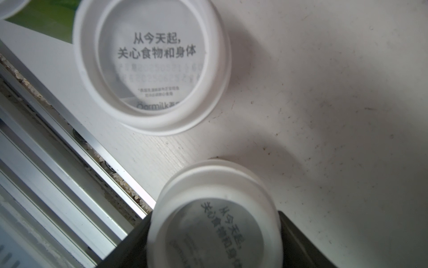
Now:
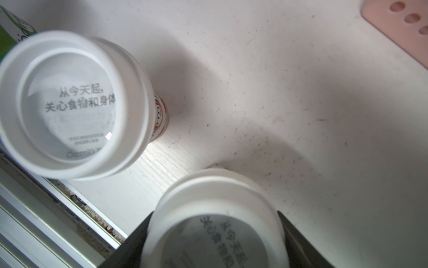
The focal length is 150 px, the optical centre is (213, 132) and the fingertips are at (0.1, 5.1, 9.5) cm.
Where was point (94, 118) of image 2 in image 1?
[168, 70]
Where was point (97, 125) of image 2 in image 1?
[171, 78]
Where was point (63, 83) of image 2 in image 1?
[138, 28]
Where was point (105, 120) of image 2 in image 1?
[180, 73]
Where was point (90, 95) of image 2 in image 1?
[166, 44]
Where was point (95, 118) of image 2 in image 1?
[169, 71]
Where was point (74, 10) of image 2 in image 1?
out of view
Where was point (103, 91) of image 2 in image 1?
[181, 41]
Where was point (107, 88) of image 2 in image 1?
[186, 38]
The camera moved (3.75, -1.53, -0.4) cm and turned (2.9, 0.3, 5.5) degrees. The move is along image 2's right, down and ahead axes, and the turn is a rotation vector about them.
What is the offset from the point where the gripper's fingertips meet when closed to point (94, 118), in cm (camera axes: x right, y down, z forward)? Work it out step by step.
Same point in image 1: (168, 70)
Lens distortion: small
Corrected for the turn = (168, 70) rotated by (-2.9, -0.3, -5.5) degrees = (163, 83)
Parallax in x = 163 − 94 = 69 px
Pixels from centre = 163 − 213 = -50 px
Depth = (focal length × move right − pixels from centre × move ahead) / parallax = (150 × 3.75 − (-50) × (-0.4)) / 69 = (562.5 − 20) / 69 = 542.5 / 69 = 7.9 cm
Right of the camera = (x − centre x) × depth / focal length = (94 − 213) × 7.9 / 150 = -6.3 cm
Down from the camera = (y − centre y) × depth / focal length = (118 − 132) × 7.9 / 150 = -0.7 cm
Offset = (right, down, depth) − fingertips = (-6.3, -0.7, 7.9) − (0.1, 5.1, 9.5) = (-6.4, -5.8, -1.6) cm
Between the fingers? no
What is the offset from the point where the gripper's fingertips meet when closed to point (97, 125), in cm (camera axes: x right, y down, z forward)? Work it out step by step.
Same point in image 1: (171, 78)
Lens distortion: small
Corrected for the turn = (171, 78) rotated by (-2.9, -0.3, -5.5) degrees = (166, 91)
Parallax in x = 166 − 97 = 69 px
Pixels from centre = 166 − 213 = -47 px
Depth = (focal length × move right − pixels from centre × move ahead) / parallax = (150 × 3.75 − (-47) × (-0.4)) / 69 = (562.5 − 18.8) / 69 = 543.7 / 69 = 7.9 cm
Right of the camera = (x − centre x) × depth / focal length = (97 − 213) × 7.9 / 150 = -6.1 cm
Down from the camera = (y − centre y) × depth / focal length = (125 − 132) × 7.9 / 150 = -0.4 cm
Offset = (right, down, depth) − fingertips = (-6.1, -0.4, 7.9) − (0.1, 5.1, 9.5) = (-6.2, -5.5, -1.6) cm
Between the fingers? no
